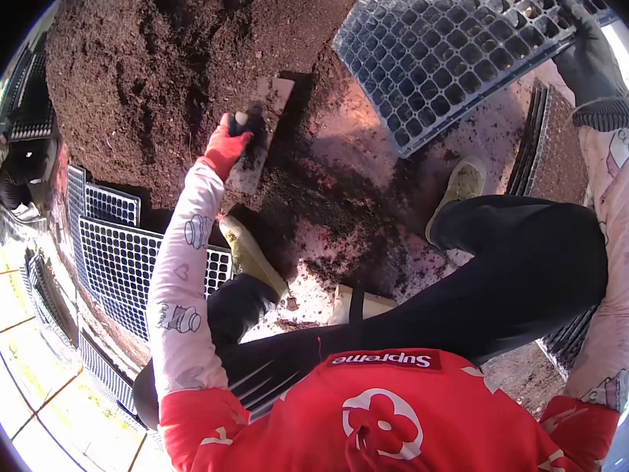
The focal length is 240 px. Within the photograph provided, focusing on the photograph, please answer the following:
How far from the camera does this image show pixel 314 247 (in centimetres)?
59.5

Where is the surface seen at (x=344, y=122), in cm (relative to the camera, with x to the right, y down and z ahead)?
(6.5, -26.3, 51.1)

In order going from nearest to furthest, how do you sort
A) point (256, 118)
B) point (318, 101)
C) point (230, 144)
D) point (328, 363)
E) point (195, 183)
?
1. point (328, 363)
2. point (195, 183)
3. point (230, 144)
4. point (256, 118)
5. point (318, 101)

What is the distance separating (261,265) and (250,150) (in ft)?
0.845

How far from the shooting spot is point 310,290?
627 millimetres

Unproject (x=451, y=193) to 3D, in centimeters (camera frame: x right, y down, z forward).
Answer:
(30.9, -10.0, 48.0)

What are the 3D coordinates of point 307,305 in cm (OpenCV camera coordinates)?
(-2.0, 18.9, 63.6)

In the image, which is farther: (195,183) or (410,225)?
(410,225)

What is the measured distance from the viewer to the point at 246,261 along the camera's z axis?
0.533m

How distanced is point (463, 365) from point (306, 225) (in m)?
0.461

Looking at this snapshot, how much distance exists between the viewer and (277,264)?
615mm

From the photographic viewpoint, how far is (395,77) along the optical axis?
270 mm

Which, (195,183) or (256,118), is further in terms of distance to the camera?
(256,118)

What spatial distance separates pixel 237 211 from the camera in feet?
1.884

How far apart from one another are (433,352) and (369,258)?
38.8 cm

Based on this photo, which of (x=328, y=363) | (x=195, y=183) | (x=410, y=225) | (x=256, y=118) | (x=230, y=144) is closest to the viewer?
(x=328, y=363)

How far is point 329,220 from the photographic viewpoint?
0.559 metres

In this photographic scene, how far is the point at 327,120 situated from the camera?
0.511 metres

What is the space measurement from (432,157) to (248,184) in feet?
1.383

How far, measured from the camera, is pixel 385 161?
0.524 meters

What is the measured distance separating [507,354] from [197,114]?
4.212 feet

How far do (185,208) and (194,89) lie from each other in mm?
354

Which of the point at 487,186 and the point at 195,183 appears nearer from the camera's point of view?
the point at 195,183
